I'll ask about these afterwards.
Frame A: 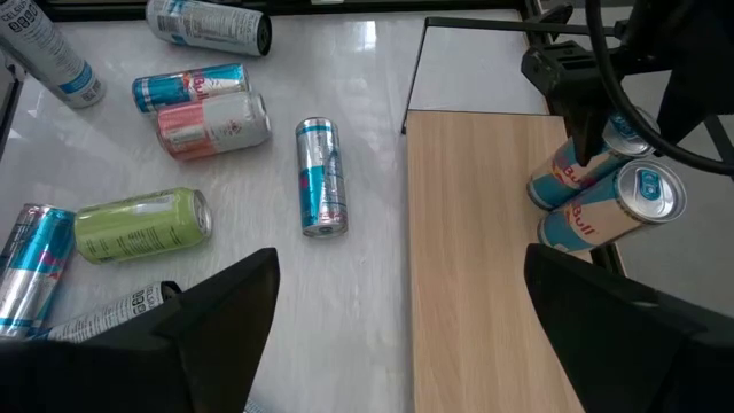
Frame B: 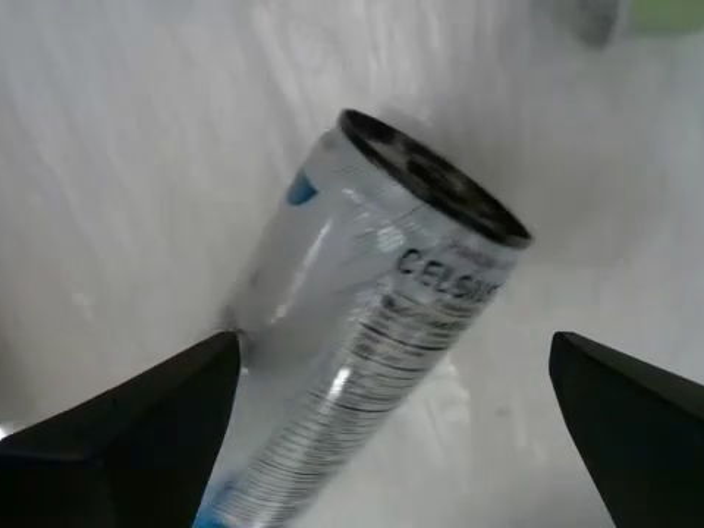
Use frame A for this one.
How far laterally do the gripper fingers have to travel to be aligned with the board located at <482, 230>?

Looks like 0.12 metres right.

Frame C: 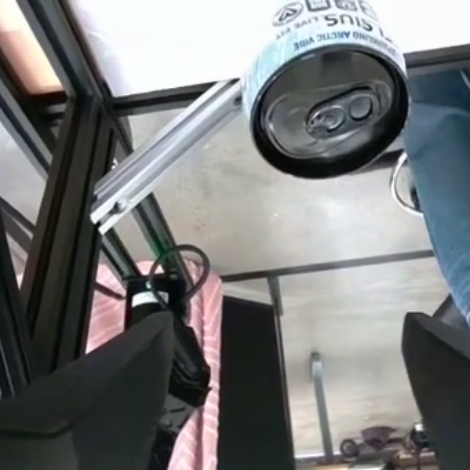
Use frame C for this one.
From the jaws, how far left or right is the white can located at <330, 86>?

It comes to 0.02 metres right.

